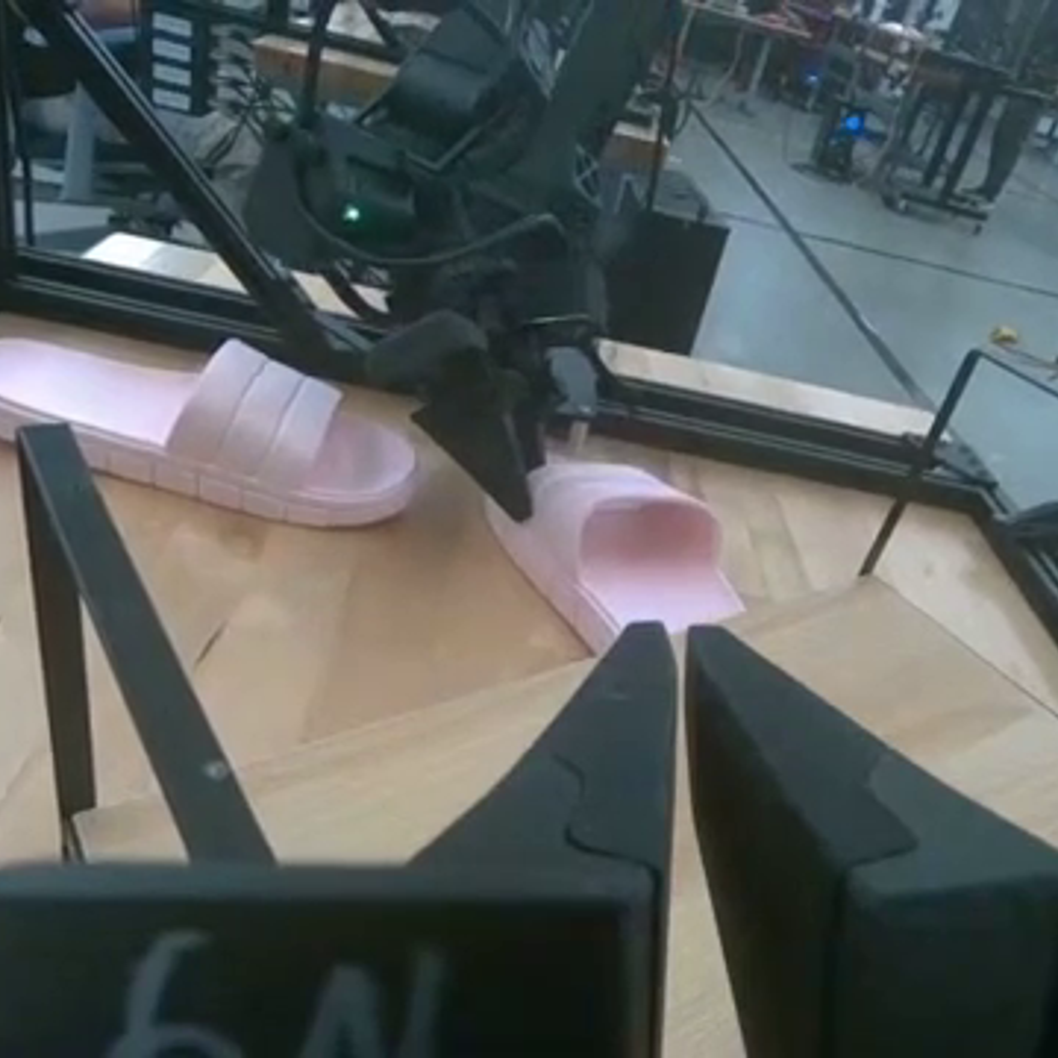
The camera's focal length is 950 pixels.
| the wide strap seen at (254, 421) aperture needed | 6.9 cm |
